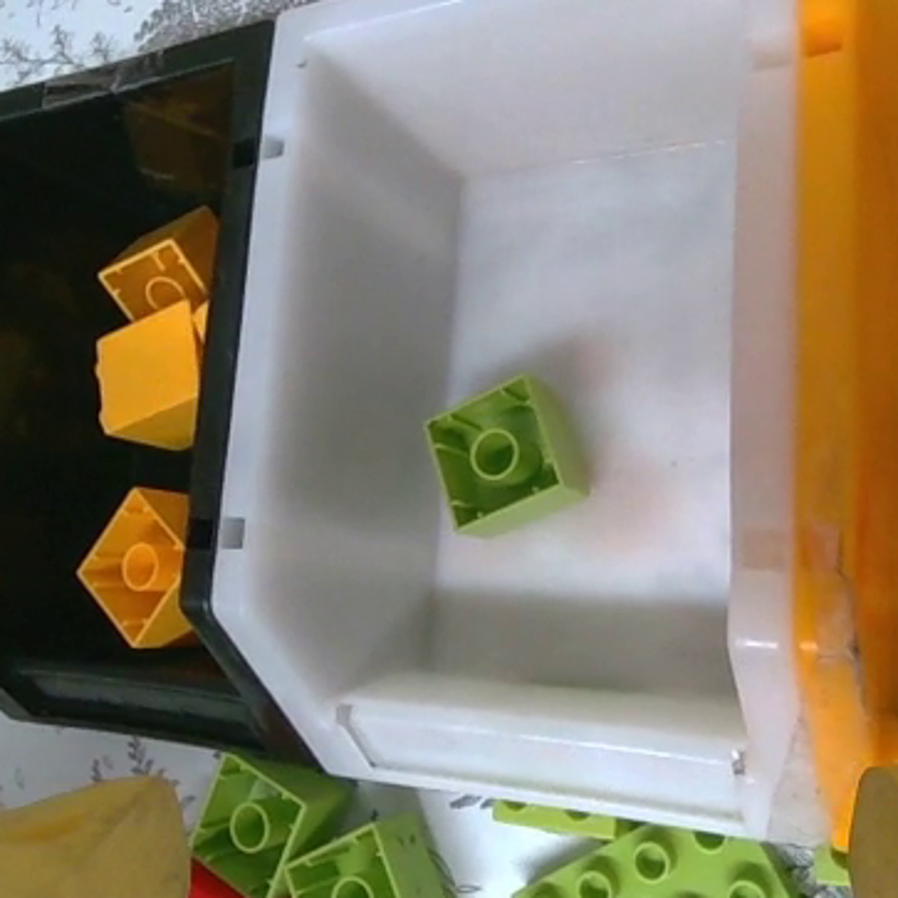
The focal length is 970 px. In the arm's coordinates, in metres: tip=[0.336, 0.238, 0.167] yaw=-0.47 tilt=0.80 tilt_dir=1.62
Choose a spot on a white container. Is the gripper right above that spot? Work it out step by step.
White container: at (525, 723)
Going straight down, the gripper lands at: (748, 751)
Error right in the picture ≈ -0.051 m
Error up in the picture ≈ 0.004 m
Picture right, in the arm's axes = (cos(yaw), sin(yaw)) = (cos(-0.47), sin(-0.47)) = (0.892, -0.453)
Picture up, in the arm's axes = (-sin(yaw), cos(yaw)) = (0.453, 0.892)
Move = error right * picture right + error up * picture up = -0.051 * (0.892, -0.453) + 0.004 * (0.453, 0.892) = (-0.044, 0.027) m
Target = tip + move = (0.336, 0.238) + (-0.044, 0.027) = (0.292, 0.265) m
Distance to move = sqrt((-0.044)^2 + 0.027^2) = 0.052 m
Lined up (within 0.02 m)? 0.052 >= 0.02, so no
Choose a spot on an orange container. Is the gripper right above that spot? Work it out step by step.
Orange container: at (834, 352)
Going straight down, the gripper lands at: (748, 751)
Error right in the picture ≈ 0.024 m
Error up in the picture ≈ 0.065 m
Picture right, in the arm's axes = (cos(yaw), sin(yaw)) = (cos(-0.47), sin(-0.47)) = (0.892, -0.453)
Picture up, in the arm's axes = (-sin(yaw), cos(yaw)) = (0.453, 0.892)
Move = error right * picture right + error up * picture up = 0.024 * (0.892, -0.453) + 0.065 * (0.453, 0.892) = (0.051, 0.047) m
Target = tip + move = (0.336, 0.238) + (0.051, 0.047) = (0.387, 0.285) m
Distance to move = sqrt(0.051^2 + 0.047^2) = 0.069 m
Lined up (within 0.02 m)? 0.069 >= 0.02, so no
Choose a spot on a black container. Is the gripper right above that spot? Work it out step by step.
Black container: at (33, 500)
Going straight down, the gripper lands at: (748, 751)
Error right in the picture ≈ -0.216 m
Error up in the picture ≈ 0.069 m
Picture right, in the arm's axes = (cos(yaw), sin(yaw)) = (cos(-0.47), sin(-0.47)) = (0.892, -0.453)
Picture up, in the arm's axes = (-sin(yaw), cos(yaw)) = (0.453, 0.892)
Move = error right * picture right + error up * picture up = -0.216 * (0.892, -0.453) + 0.069 * (0.453, 0.892) = (-0.161, 0.159) m
Target = tip + move = (0.336, 0.238) + (-0.161, 0.159) = (0.175, 0.397) m
Distance to move = sqrt((-0.161)^2 + 0.159^2) = 0.226 m
Lined up (within 0.02 m)? 0.226 >= 0.02, so no
